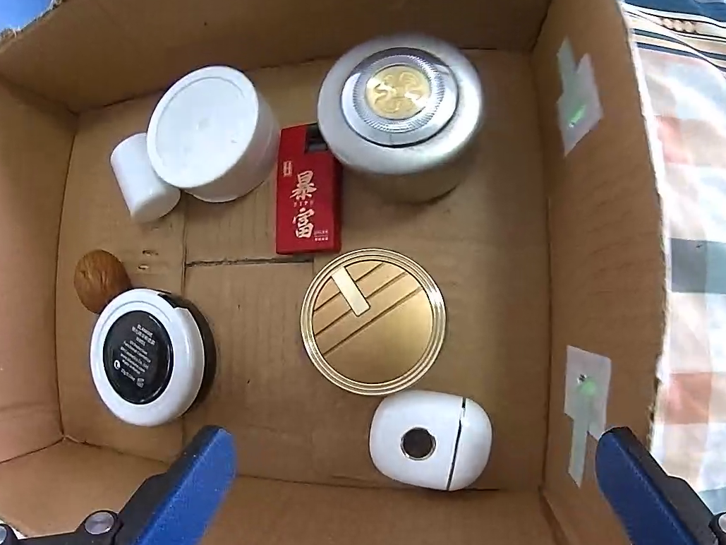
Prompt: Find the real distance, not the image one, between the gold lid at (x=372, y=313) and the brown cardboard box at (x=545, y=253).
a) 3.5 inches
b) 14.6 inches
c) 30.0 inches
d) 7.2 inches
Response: a) 3.5 inches

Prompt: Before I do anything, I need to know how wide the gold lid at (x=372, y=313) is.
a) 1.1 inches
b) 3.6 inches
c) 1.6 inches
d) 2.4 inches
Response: d) 2.4 inches

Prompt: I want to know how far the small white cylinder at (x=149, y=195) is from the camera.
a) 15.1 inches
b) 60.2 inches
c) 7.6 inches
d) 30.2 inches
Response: c) 7.6 inches

